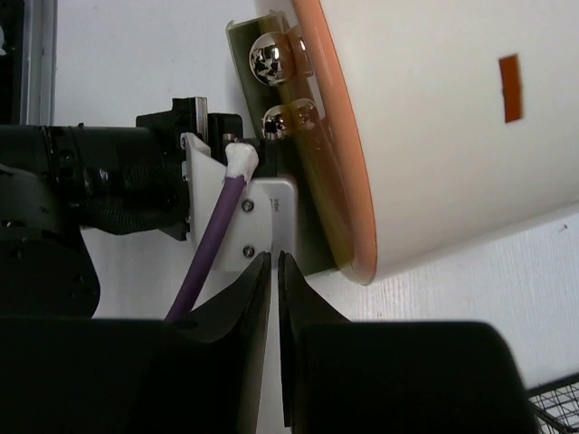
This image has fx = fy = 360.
Operator: What width must the gripper clear to close on the shiny knob near (x=272, y=65)?
Robot: The estimated width of the shiny knob near (x=272, y=65) is 2 cm.
